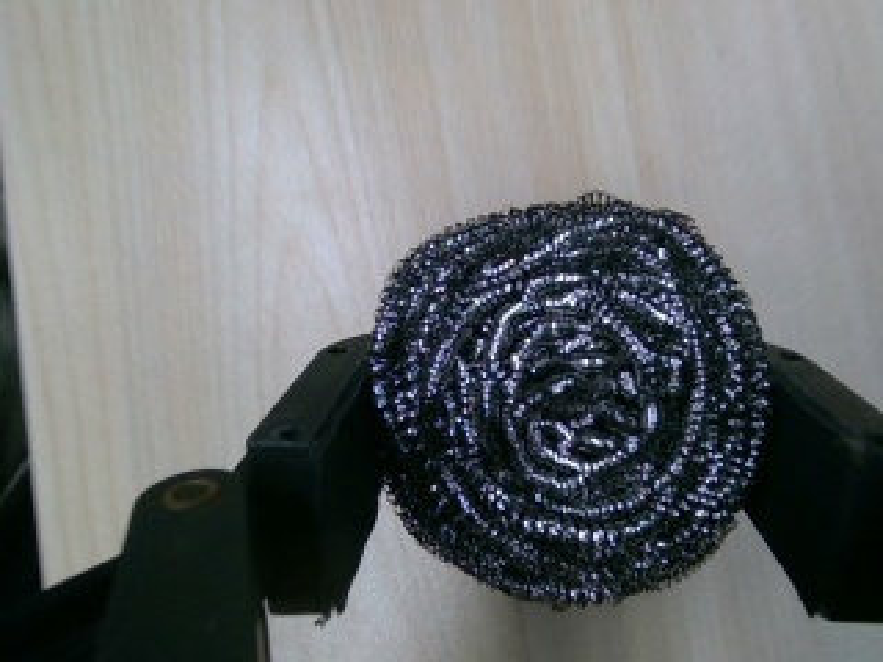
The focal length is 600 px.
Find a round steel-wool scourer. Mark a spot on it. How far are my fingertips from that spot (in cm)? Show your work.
Where the fingertips would meet: pixel (543, 365), depth ≈ 11.2 cm
Round steel-wool scourer: pixel (567, 348), depth ≈ 6.5 cm
Ahead = object depth − fingertip depth = 6.5 − 11.2 = -4.7 cm
Right of the fingertips ≈ -0.1 cm
Down from the fingertips ≈ -0.5 cm
Straight-line distance = √(ahead² + right² + down²) = √((-4.7)² + (-0.1)² + (-0.5)²) = 4.7 cm
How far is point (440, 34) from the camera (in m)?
0.138
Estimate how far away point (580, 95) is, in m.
0.134
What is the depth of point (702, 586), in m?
0.123
